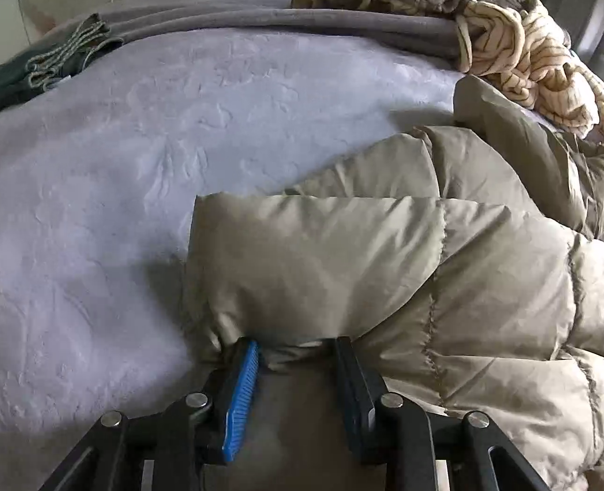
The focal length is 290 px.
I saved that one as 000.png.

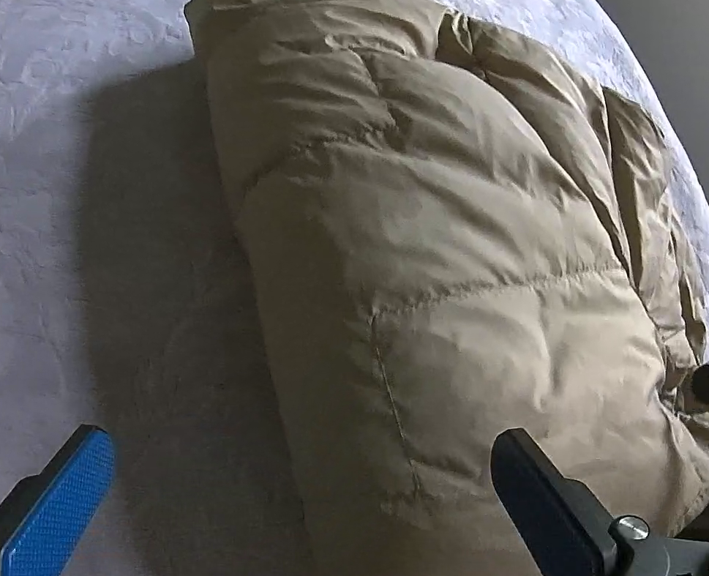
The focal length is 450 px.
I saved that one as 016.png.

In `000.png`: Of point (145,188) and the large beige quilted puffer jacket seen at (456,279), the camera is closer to the large beige quilted puffer jacket seen at (456,279).
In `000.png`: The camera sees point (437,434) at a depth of 59 mm.
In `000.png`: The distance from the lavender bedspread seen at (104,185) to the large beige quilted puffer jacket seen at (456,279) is 192 mm.
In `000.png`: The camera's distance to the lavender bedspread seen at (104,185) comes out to 147 mm.
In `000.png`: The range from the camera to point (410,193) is 130 mm.
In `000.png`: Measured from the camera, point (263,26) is 351 mm away.
